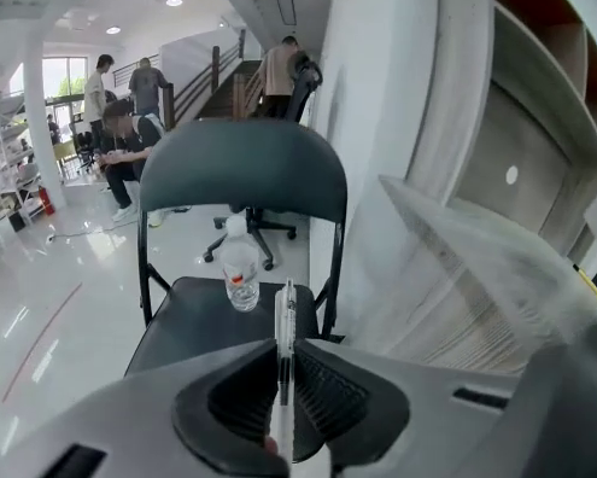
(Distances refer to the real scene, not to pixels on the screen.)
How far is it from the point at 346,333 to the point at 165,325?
555 mm

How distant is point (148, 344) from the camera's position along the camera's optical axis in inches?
10.50

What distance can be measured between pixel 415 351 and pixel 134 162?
76.00 inches

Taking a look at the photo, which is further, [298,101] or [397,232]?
[298,101]

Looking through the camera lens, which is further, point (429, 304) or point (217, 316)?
point (217, 316)

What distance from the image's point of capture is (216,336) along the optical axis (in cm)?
32.5

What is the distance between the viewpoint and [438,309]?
236 millimetres

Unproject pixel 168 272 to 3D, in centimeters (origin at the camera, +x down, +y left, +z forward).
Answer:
(19.7, 80.8, 95.5)

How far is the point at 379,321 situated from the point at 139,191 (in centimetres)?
62.4

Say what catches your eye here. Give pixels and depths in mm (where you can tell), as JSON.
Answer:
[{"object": "office chair", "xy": [256, 220], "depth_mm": 1165}, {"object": "pen", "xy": [284, 330]}]

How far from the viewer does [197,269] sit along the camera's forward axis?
1004 mm

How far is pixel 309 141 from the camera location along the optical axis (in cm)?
32.8

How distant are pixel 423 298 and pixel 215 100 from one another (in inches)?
199.07

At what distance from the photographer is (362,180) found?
37.1 cm

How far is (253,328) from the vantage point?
1.166ft

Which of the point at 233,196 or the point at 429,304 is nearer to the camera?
the point at 429,304

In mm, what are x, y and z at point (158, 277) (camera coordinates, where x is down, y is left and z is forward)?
(91, 350, 375)

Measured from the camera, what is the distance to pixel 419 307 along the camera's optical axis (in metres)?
0.281
